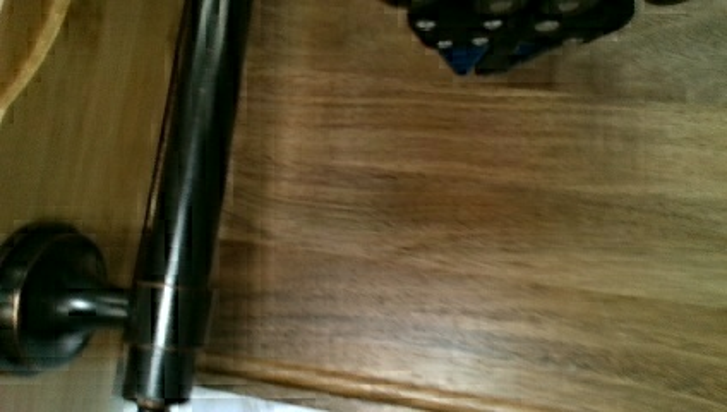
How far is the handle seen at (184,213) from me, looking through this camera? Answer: 17.6 centimetres
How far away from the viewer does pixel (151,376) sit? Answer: 16.5 centimetres
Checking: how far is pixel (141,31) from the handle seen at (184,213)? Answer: 10.1 centimetres
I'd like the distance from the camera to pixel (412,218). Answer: 23.8 centimetres
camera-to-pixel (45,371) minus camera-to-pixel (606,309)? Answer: -4.6 centimetres
